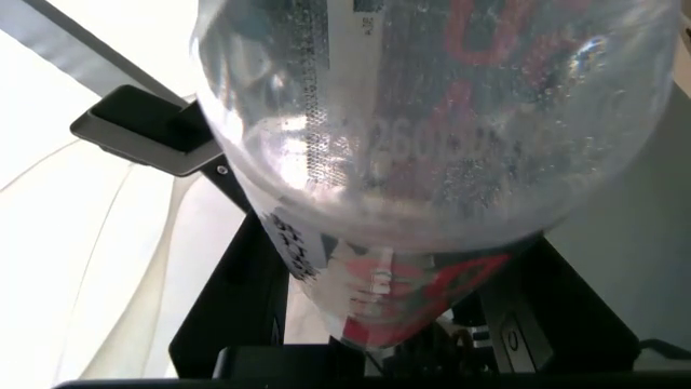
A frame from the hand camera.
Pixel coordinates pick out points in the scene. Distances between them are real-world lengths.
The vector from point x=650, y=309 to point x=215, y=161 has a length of 1395 millimeters.
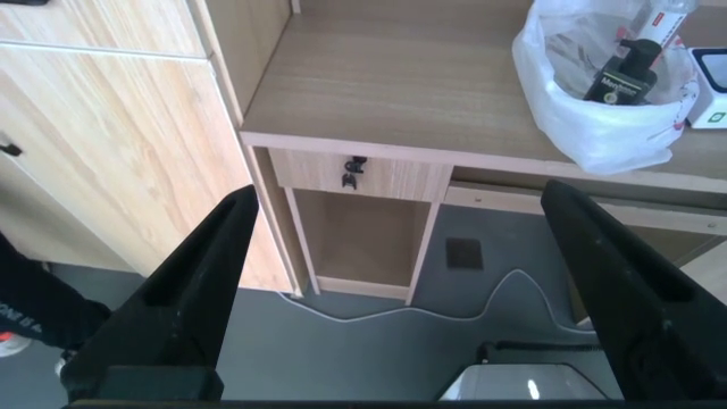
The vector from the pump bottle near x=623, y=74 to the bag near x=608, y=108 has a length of 90 millimeters.
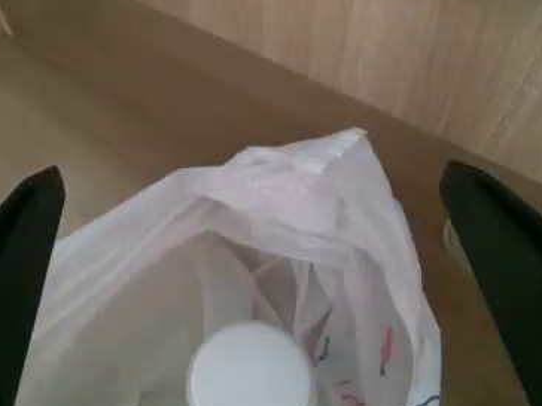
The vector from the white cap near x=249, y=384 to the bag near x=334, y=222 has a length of 177 millimeters.
